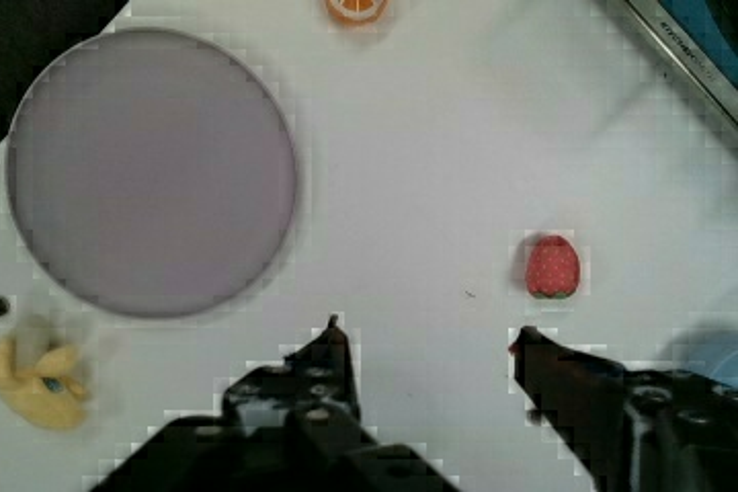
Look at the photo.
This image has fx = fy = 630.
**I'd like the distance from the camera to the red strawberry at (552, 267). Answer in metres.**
~0.539 m

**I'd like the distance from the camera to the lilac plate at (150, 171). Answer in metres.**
~0.525 m

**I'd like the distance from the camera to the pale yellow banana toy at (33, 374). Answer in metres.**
~0.527 m

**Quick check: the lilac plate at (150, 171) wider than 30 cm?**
nope

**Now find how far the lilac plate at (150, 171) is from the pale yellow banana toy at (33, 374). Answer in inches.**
~7.7 in

